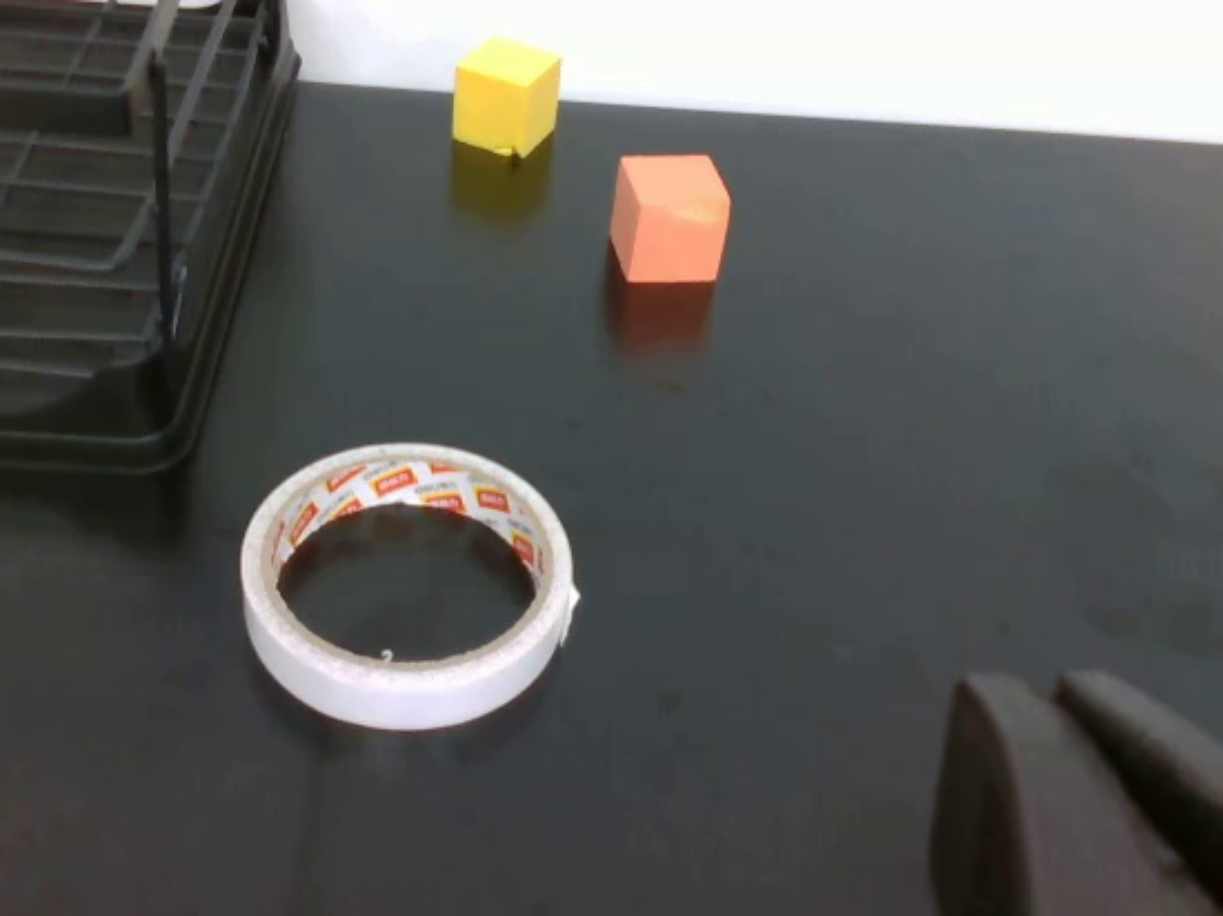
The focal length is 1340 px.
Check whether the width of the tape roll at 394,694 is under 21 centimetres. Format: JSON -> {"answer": true}
